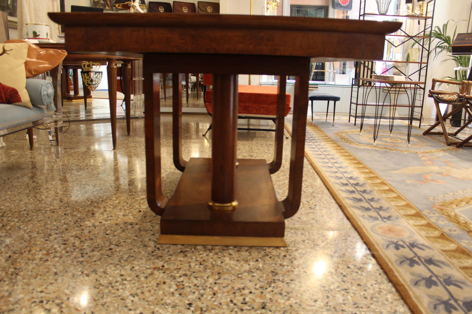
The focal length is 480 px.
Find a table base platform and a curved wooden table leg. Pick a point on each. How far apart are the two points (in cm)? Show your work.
Table base platform: pixel (221, 241), depth ≈ 171.0 cm
Curved wooden table leg: pixel (152, 139), depth ≈ 161.7 cm
Offset in the image plane ≈ 42.3 cm
Depth offset = 171.0 - 161.7 = 9.3 cm
Straight-line distance = sqrt(offset in the image plane^2 + depth offset^2) = sqrt(42.3^2 + 9.3^2) = 43.3 cm
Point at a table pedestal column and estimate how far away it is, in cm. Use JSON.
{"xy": [224, 142], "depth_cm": 173.3}
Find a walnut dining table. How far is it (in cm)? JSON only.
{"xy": [223, 55], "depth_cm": 155.7}
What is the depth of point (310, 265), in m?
1.60
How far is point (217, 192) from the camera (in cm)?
178.9
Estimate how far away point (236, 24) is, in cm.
135.1
